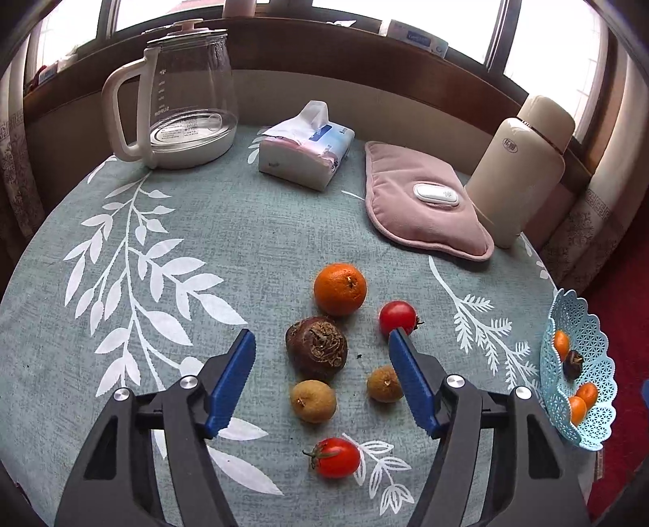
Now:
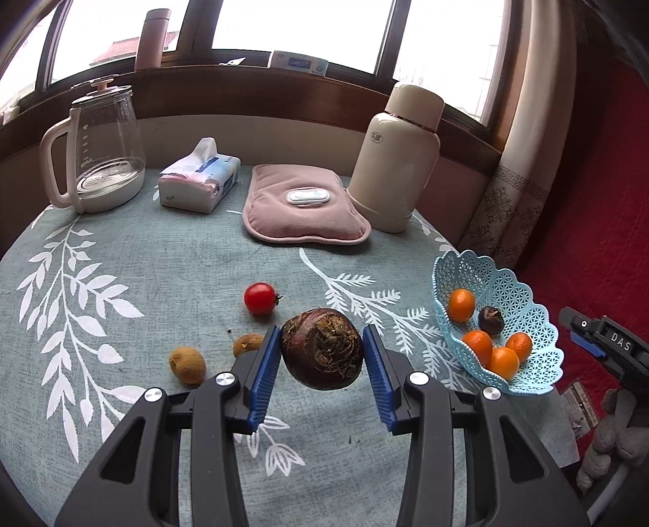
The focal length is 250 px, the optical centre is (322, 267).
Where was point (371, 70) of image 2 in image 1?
[482, 60]
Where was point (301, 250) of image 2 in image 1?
[430, 259]
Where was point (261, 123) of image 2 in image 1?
[372, 94]
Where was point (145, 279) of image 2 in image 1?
[246, 271]
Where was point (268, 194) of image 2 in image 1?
[393, 183]
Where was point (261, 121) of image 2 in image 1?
[372, 92]
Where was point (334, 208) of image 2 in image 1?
[463, 215]
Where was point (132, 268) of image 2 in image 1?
[229, 253]
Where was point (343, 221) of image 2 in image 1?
[471, 232]
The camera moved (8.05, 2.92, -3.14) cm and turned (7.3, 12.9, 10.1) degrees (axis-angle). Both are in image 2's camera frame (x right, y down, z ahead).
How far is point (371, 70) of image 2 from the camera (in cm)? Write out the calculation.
Match in image 1: (482, 60)
Lens distortion: too large to triangulate
Estimated depth ~ 55.9 cm
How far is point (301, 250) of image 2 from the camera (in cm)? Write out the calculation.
Match in image 1: (430, 259)
Lens distortion: too large to triangulate
Estimated depth ~ 29.5 cm
